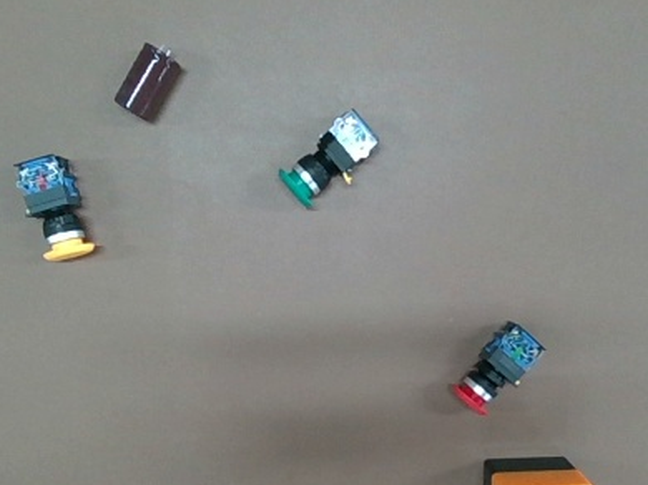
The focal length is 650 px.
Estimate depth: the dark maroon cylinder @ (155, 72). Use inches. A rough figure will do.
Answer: around 19 inches
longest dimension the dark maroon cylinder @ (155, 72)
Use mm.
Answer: around 53 millimetres
